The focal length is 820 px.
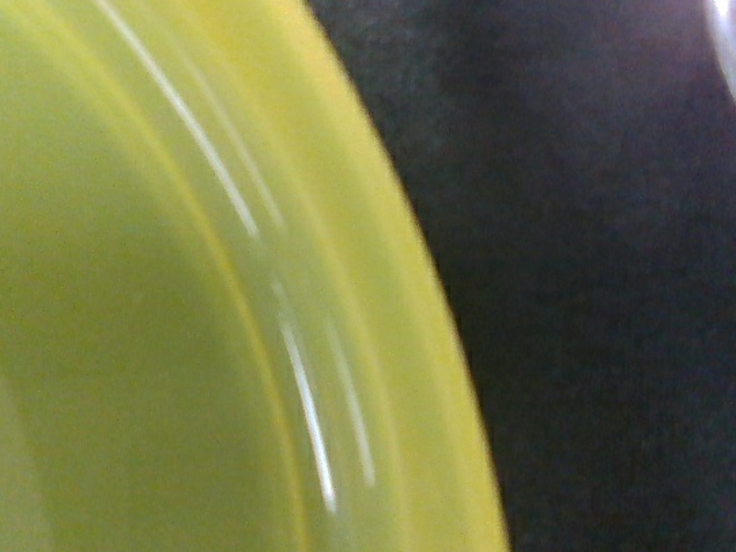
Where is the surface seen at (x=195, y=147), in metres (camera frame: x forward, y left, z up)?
(0.069, 0.014, 0.011)

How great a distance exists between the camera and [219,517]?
7.2 centimetres

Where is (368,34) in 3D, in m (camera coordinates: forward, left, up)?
(0.073, 0.000, 0.021)

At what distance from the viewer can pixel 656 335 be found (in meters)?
0.072

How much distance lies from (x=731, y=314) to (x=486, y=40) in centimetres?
3.2

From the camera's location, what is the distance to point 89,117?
0.238ft

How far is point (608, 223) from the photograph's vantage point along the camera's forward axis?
0.236ft

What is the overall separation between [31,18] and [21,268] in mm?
22

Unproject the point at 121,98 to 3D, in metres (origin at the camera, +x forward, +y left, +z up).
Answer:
(0.072, 0.021, 0.015)

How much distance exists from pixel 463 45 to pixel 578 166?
1.5 centimetres

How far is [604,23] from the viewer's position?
7.2cm

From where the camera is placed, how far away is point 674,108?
0.235ft

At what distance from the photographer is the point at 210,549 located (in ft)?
0.235

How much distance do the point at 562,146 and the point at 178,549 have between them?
4.8cm

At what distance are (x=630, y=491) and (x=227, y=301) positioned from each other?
0.039 meters

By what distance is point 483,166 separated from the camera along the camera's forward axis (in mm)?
72

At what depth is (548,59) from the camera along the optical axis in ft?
0.237

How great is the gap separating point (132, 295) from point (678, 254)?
0.047 meters
